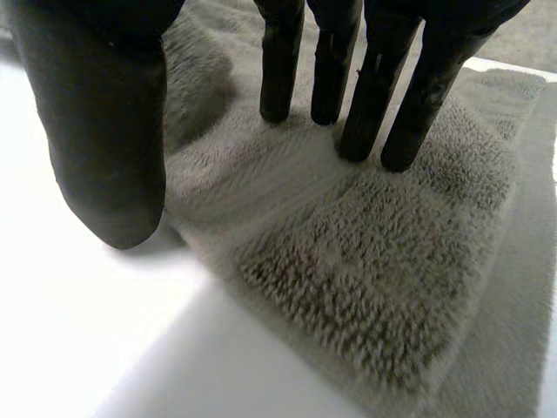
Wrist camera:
depth of the spot at pixel (506, 28) ... 49.4 centimetres
measured distance the spot at pixel (525, 62) to the spot at pixel (498, 42) ... 4.8 centimetres
Euclidean distance the spot at pixel (510, 34) to the spot at pixel (506, 28) ... 1.1 centimetres
the spot at pixel (510, 34) range from camera ... 49.5 centimetres
